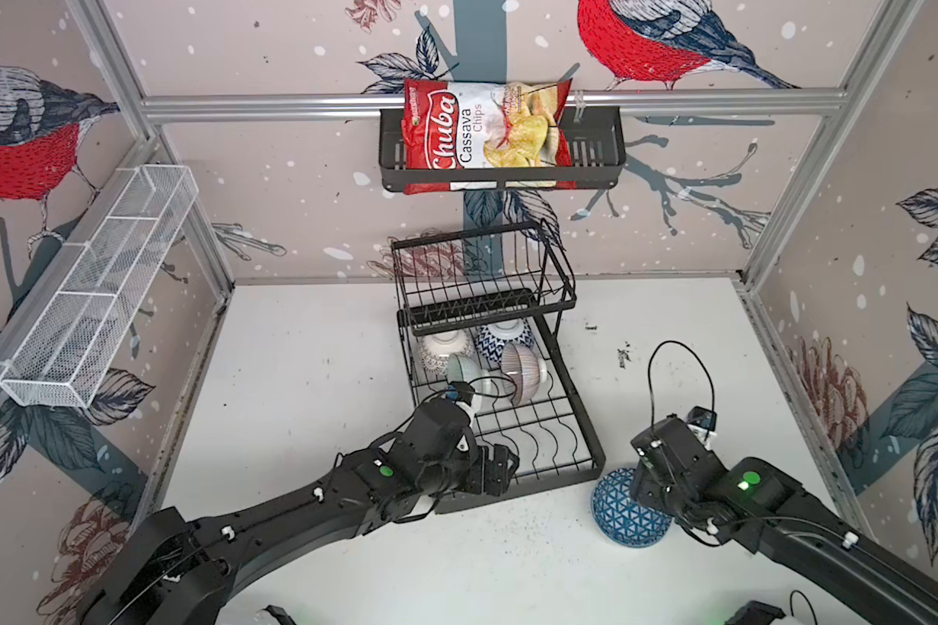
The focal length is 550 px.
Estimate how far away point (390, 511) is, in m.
0.599
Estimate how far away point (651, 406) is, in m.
0.618
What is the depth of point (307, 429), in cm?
99.3
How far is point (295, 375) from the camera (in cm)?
108.2
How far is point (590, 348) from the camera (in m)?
1.117
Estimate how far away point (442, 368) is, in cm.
102.9
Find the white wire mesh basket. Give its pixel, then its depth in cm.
(60, 355), 71.3 cm
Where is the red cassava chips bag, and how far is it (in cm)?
(447, 125), 89.0 cm
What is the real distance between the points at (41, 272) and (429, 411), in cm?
55.9
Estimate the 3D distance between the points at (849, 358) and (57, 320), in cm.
124.7
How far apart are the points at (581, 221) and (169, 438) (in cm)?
92.4
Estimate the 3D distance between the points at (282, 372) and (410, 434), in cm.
52.1
